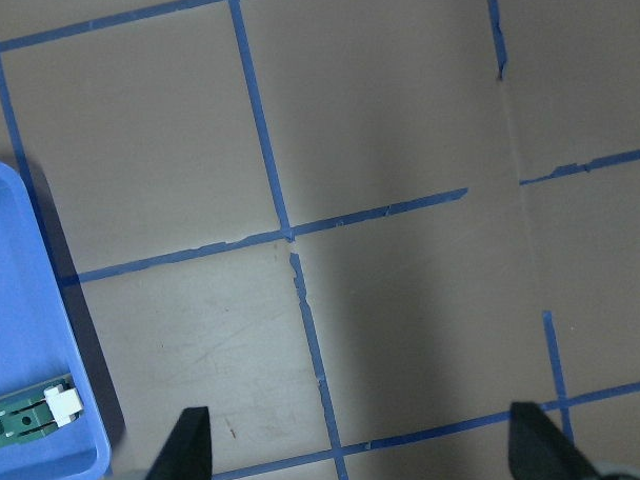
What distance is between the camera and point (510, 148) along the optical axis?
1.594 ft

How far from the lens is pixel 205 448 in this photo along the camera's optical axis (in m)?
0.140

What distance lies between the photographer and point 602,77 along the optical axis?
480 millimetres

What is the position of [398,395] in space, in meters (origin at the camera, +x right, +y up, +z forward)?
(0.081, -0.161, 0.508)

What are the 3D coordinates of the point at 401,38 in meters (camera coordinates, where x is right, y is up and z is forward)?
(0.079, 0.196, 0.476)

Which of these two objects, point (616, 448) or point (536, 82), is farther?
point (616, 448)

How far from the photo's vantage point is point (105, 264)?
494 millimetres

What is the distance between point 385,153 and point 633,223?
261 millimetres

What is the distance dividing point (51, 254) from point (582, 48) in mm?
565

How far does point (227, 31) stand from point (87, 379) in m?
0.368

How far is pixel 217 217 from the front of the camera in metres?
0.490

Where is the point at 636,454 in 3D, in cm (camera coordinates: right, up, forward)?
(33.5, -22.7, 51.6)

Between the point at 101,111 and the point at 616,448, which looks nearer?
the point at 101,111

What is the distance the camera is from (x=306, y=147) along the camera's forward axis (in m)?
0.485

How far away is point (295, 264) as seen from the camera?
49.5 centimetres

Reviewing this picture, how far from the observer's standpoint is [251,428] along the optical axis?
510mm

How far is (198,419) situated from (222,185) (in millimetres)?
372

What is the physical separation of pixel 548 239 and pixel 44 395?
0.517 m

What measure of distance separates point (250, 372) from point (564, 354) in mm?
326

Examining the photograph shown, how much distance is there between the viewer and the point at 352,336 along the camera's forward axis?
1.647ft
